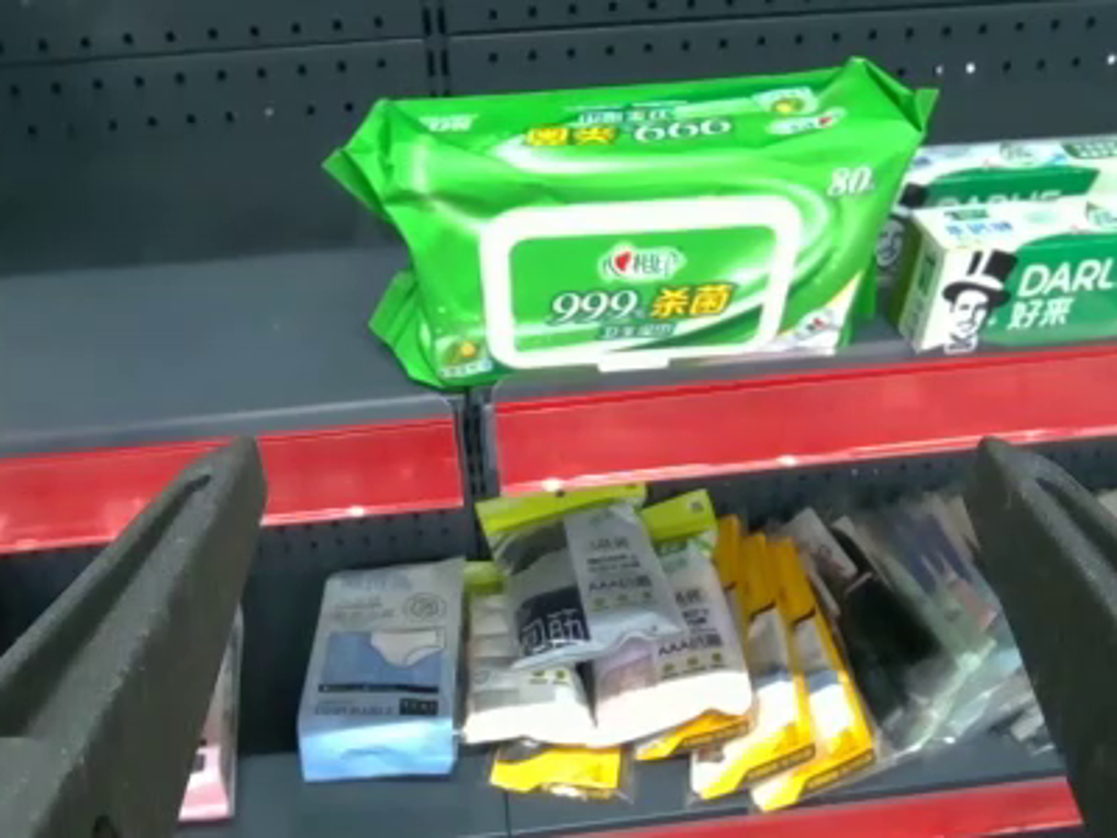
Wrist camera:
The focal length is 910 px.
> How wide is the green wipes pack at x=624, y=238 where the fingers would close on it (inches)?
4.3 in
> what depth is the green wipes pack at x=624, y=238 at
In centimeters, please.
32.6 cm
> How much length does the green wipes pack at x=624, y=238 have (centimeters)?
18.1 cm
